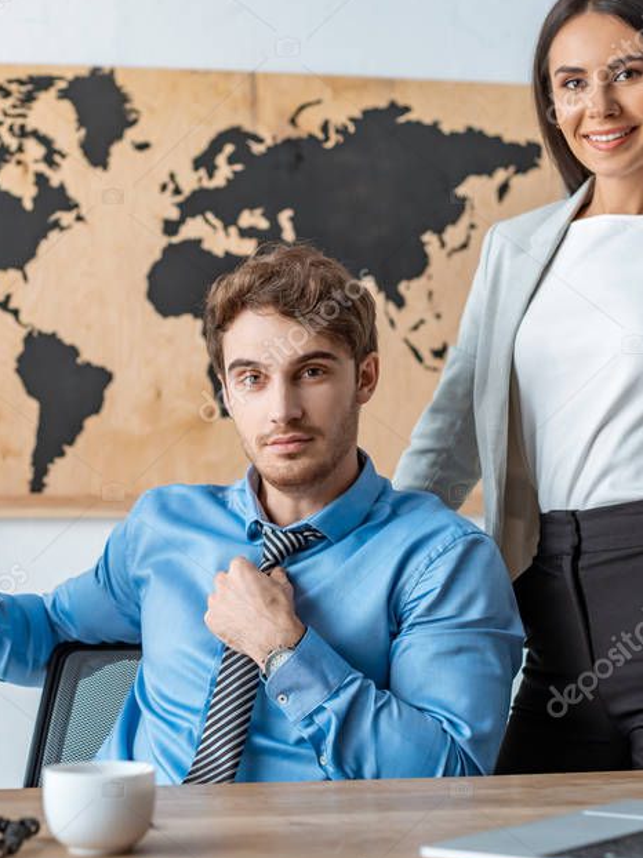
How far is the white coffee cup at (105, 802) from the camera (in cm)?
108.3
